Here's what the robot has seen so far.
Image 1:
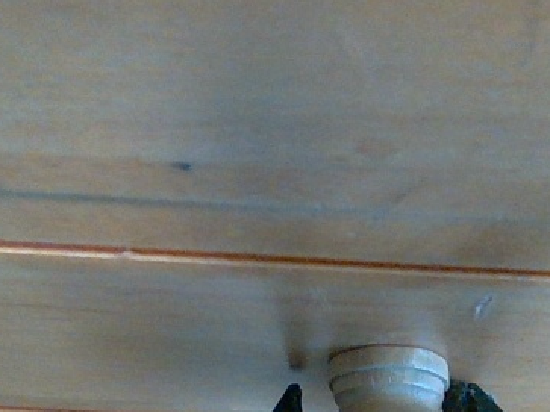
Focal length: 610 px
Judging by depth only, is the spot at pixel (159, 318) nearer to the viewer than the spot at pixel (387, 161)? no
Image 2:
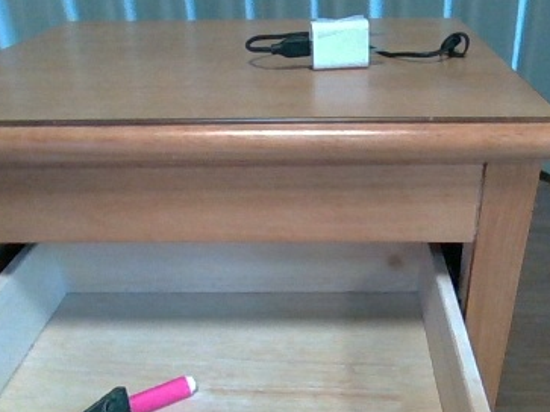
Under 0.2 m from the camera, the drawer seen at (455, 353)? no
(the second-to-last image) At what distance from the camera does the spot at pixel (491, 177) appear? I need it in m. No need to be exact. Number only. 0.05
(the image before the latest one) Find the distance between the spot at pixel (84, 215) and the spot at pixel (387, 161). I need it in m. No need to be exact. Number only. 0.03
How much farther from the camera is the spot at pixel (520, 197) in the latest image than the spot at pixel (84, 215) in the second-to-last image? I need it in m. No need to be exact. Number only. 0.33
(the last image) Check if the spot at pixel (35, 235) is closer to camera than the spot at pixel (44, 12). yes
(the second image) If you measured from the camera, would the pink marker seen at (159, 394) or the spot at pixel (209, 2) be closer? pink marker seen at (159, 394)
